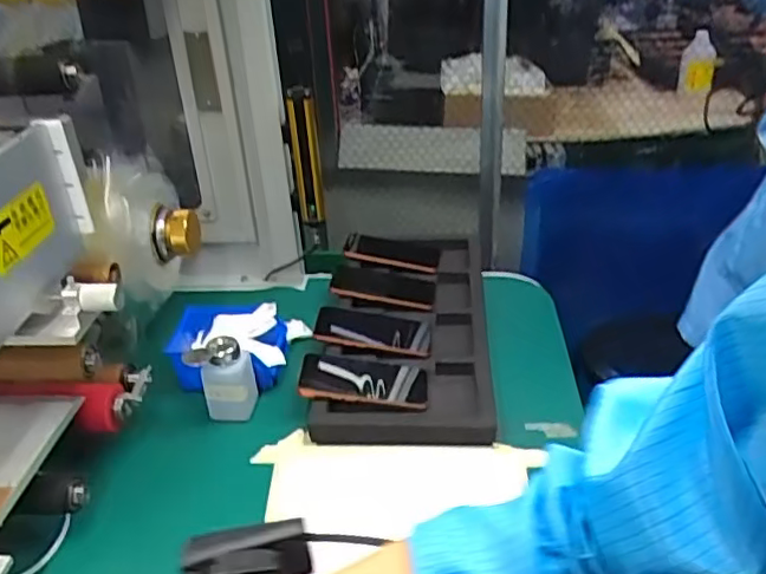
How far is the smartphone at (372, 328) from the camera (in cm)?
95.6
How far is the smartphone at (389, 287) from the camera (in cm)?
104.9
